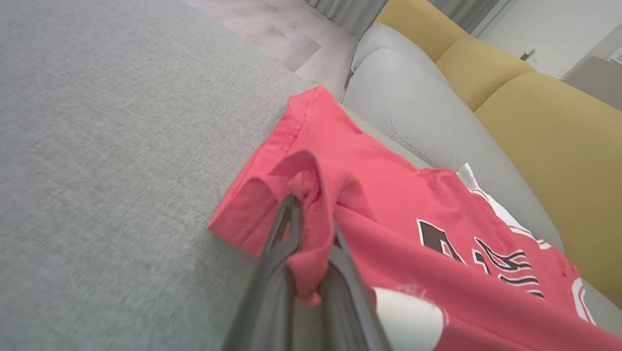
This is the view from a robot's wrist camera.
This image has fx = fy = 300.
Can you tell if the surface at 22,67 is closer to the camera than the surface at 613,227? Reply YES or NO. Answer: YES
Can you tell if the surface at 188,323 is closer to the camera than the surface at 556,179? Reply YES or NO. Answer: YES
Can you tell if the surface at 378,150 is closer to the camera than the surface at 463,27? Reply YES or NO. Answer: YES
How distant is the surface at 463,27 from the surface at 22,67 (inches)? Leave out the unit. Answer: 147.1
